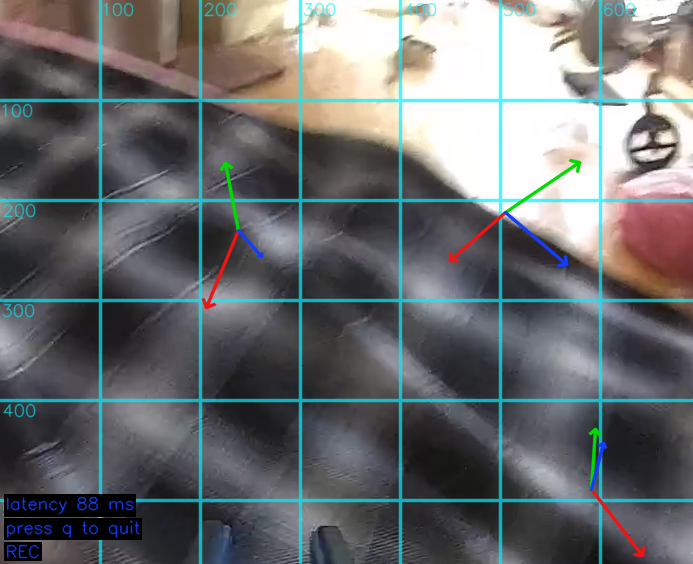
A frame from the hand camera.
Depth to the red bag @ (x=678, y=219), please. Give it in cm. About 125.7 centimeters.
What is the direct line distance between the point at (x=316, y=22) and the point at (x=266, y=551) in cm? About 203.1 centimeters.
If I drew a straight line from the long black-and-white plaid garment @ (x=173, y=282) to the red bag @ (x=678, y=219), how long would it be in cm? About 123.5 centimeters.
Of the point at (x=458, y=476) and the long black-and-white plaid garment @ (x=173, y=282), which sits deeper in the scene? The long black-and-white plaid garment @ (x=173, y=282).
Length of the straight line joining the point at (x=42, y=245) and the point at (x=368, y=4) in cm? About 215.7 centimeters.
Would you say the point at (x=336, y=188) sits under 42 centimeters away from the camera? Yes.
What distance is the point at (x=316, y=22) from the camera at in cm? About 201.7 centimeters.
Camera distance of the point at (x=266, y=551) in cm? About 16.5 centimeters.
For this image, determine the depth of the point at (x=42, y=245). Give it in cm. About 24.6 centimeters.
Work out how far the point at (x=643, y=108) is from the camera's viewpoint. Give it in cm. About 154.8 centimeters.
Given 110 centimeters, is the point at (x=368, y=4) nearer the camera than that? No.
